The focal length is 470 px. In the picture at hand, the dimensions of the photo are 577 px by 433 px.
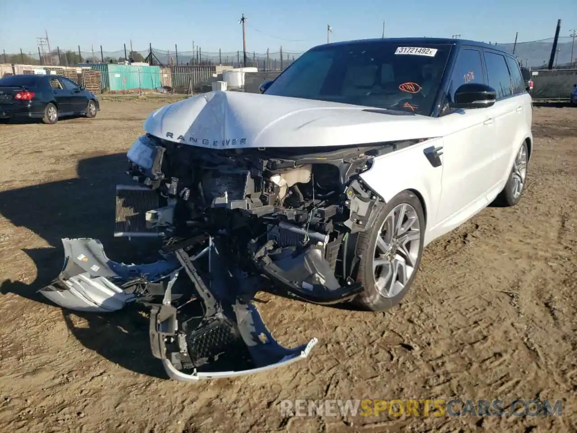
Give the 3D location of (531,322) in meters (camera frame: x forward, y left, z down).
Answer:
(3.30, -1.71, 0.75)

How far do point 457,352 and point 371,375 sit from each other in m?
0.62

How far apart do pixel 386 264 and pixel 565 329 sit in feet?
4.16

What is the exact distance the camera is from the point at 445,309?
3473 millimetres

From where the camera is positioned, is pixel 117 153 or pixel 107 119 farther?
pixel 107 119

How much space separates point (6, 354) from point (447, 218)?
11.2 ft

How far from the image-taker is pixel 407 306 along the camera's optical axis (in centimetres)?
352

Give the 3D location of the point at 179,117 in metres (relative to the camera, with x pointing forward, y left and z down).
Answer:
(3.37, 0.78, -0.72)

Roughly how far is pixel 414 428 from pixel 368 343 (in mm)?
737

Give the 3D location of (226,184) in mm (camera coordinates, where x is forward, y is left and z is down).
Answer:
(3277, 431, -226)

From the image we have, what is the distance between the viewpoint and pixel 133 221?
3686 millimetres

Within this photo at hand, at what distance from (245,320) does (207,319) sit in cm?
24

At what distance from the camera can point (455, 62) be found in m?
4.08

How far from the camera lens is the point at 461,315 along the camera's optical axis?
11.1 ft

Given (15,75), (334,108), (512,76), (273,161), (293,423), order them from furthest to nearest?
(15,75)
(512,76)
(334,108)
(273,161)
(293,423)

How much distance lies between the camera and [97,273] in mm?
3510

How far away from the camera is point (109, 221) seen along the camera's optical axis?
5188 mm

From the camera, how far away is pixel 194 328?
2.81m

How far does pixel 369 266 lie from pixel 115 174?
5.43 meters

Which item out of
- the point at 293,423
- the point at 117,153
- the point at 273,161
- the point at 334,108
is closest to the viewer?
the point at 293,423

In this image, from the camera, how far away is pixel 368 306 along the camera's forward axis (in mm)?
3256

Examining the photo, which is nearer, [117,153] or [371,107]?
[371,107]

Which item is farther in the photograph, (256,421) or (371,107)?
(371,107)
